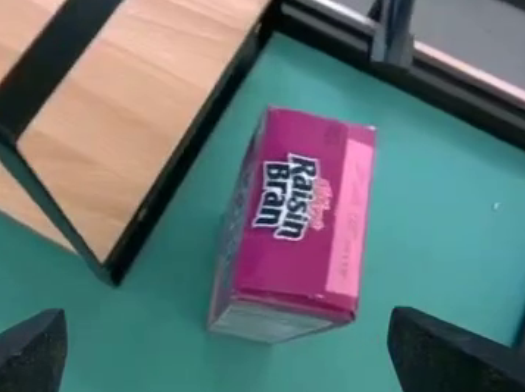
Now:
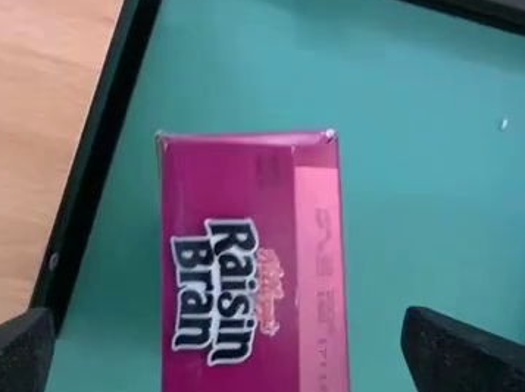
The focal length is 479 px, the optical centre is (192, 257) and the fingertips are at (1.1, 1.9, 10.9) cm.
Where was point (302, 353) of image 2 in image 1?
[334, 245]
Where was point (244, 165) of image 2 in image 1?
[319, 129]
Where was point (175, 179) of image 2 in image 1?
[273, 129]
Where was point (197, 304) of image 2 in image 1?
[274, 200]
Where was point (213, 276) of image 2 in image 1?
[288, 186]
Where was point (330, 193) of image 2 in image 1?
[366, 158]
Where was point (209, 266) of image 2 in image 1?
[286, 180]
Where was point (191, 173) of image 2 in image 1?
[285, 127]
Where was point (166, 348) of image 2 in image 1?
[248, 225]
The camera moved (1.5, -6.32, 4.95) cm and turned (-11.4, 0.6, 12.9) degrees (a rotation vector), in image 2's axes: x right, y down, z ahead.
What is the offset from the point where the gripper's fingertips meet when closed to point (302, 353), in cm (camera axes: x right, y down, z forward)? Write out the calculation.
In image 1: (334, 245)
Lens distortion: small
Without the rotation = (334, 245) rotated by (11.4, -0.6, -12.9) degrees = (316, 117)
Parallax in y = 117 − 353 = -236 px
Pixels from centre = 117 − 257 = -140 px
Depth = (focal length × move down − pixels from centre × move ahead) / parallax = (479 × (-6.32) − (-140) × 4.95) / (-236) = (-3027.28 − (-693)) / (-236) = -2334.28 / (-236) = 9.9 cm
Right of the camera = (x − centre x) × depth / focal length = (302 − 192) × 9.9 / 479 = 2.3 cm
Down from the camera = (y − centre y) × depth / focal length = (353 − 257) × 9.9 / 479 = 2.0 cm
From the fingertips = (right, down, depth) − fingertips = (2.3, 2.0, 9.9) − (1.1, 1.9, 10.9) = (1.2, 0.1, -1.0) cm
Between the fingers? yes
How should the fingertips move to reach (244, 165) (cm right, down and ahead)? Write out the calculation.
In image 1: (319, 129)
Lens distortion: small
Without the rotation = (319, 129) rotated by (11.4, -0.6, -12.9) degrees = (278, -7)
Parallax in y = -7 − 165 = -172 px
Pixels from centre = -7 − 257 = -264 px
Depth = (focal length × move down − pixels from centre × move ahead) / parallax = (479 × (-6.32) − (-264) × 4.95) / (-172) = (-3027.28 − (-1306.8)) / (-172) = -1720.48 / (-172) = 10.0 cm
Right of the camera = (x − centre x) × depth / focal length = (244 − 192) × 10.0 / 479 = 1.1 cm
Down from the camera = (y − centre y) × depth / focal length = (165 − 257) × 10.0 / 479 = -1.9 cm
From the fingertips = (right, down, depth) − fingertips = (1.1, -1.9, 10.0) − (1.1, 1.9, 10.9) = (0.0, -3.8, -0.9) cm
Between the fingers? no
